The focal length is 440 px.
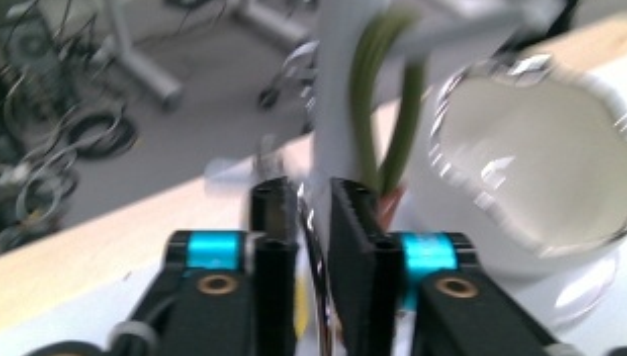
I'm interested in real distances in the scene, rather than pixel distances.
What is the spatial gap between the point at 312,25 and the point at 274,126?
0.714 m

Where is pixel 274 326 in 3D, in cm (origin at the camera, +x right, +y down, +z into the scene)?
(-0.7, 2.8, 8.1)

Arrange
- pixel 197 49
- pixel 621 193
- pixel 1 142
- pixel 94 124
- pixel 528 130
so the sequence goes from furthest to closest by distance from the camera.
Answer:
pixel 197 49, pixel 94 124, pixel 1 142, pixel 528 130, pixel 621 193

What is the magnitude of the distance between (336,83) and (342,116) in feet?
0.036

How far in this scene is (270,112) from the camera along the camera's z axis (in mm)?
1515

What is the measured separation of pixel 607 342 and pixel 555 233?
0.070 meters

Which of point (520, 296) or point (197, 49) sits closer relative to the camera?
point (520, 296)

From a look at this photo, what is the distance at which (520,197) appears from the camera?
32.0 centimetres

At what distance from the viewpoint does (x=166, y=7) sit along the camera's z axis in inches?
80.84

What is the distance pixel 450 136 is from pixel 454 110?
2.5 centimetres

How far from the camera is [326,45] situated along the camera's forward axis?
0.428ft

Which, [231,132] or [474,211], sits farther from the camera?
[231,132]

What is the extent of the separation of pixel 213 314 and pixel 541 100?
0.291 metres

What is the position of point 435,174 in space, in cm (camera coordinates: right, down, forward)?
(6.6, -0.1, 24.9)

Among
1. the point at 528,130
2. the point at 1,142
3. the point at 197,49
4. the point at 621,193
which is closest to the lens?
the point at 621,193

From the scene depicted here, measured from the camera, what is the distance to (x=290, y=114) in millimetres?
1514

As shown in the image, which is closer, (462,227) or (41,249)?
(462,227)

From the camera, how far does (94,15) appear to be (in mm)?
1891

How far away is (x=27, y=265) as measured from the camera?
0.308 m

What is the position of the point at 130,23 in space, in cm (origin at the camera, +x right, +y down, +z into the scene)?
(-82.6, -69.9, 192.7)

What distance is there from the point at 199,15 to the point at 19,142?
3.397ft

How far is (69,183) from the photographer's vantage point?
3.995 ft

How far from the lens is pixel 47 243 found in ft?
1.068
